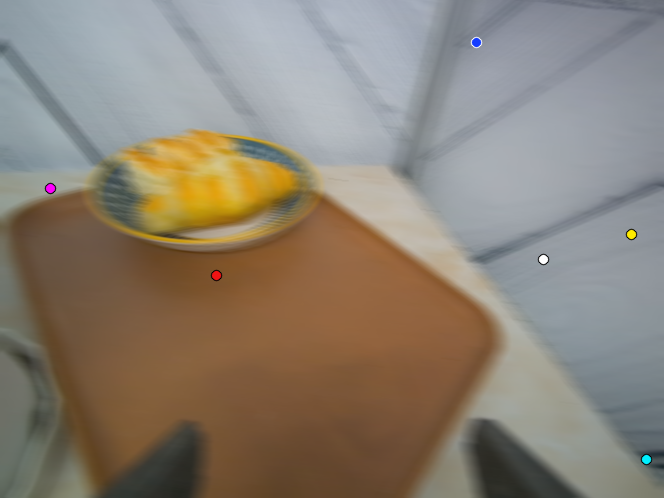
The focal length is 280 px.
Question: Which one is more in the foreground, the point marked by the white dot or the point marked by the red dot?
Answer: point marked by the red dot

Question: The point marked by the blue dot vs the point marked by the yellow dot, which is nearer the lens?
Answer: point marked by the yellow dot

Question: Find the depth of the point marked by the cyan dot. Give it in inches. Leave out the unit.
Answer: 8.2

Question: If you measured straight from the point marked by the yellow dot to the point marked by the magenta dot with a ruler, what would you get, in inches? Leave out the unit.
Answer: 22.3

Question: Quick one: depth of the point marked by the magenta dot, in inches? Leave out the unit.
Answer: 12.3

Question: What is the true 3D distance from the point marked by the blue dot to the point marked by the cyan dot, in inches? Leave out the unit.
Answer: 17.3

